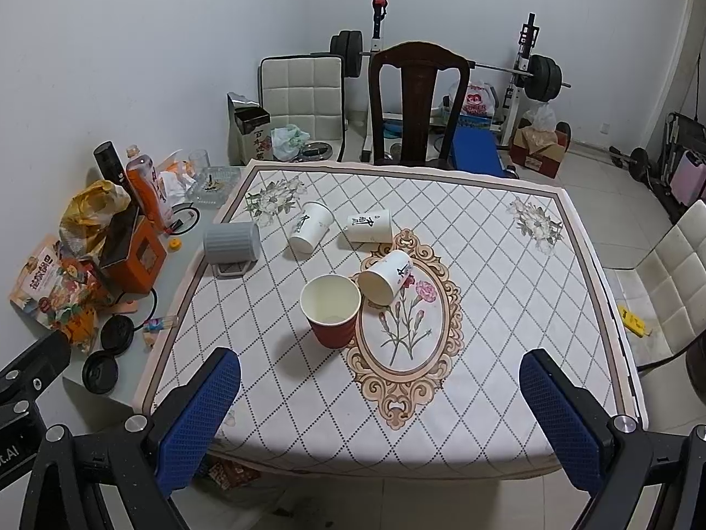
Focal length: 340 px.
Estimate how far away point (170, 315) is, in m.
0.56
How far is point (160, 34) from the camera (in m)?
0.66
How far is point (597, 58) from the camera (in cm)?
190.3
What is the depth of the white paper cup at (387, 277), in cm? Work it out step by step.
Real size: about 6.5 cm
Edges: (377, 261), (398, 292)
Size in pixels = sqrt((398 - 377)^2 + (292 - 261)^2) = 37 px
Distance = focal length * real size / size in pixels = 340 * 6.5 / 37 = 59.7 cm
